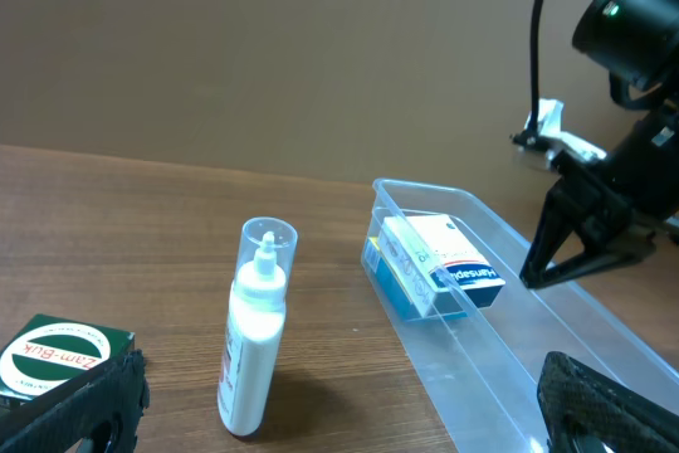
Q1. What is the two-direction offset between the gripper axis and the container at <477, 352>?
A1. right 3.5 inches and down 4.8 inches

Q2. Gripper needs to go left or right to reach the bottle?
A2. left

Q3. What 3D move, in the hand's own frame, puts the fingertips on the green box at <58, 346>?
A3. left 7.1 inches, down 4.2 inches and forward 4.9 inches

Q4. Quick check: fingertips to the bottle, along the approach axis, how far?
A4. around 4.0 inches

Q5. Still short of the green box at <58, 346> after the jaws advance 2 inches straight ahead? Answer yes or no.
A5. yes

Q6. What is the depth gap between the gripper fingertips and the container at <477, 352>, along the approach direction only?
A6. around 5.4 inches

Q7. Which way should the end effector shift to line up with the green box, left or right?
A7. left

